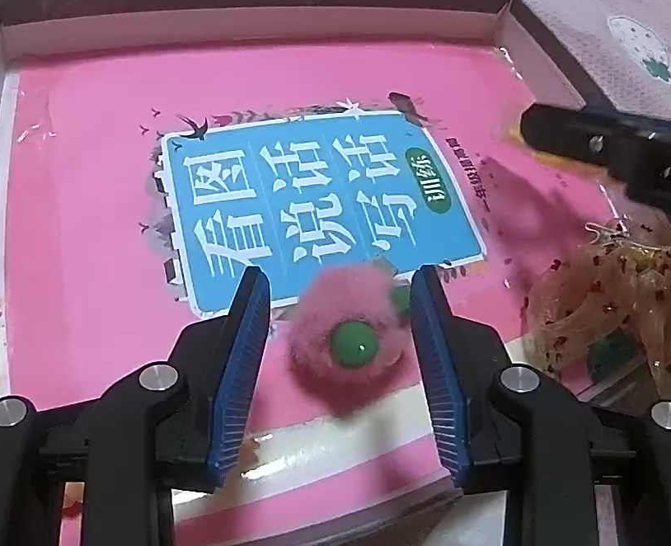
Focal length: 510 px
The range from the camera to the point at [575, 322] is 0.174 m.
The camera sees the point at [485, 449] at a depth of 0.073 m.
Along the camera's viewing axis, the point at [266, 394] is 0.163 m out.
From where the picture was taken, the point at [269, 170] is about 0.201 m away.
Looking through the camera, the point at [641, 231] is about 0.231 m away.
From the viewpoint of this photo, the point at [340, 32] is 0.254 m away.
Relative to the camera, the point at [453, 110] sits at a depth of 0.251 m.
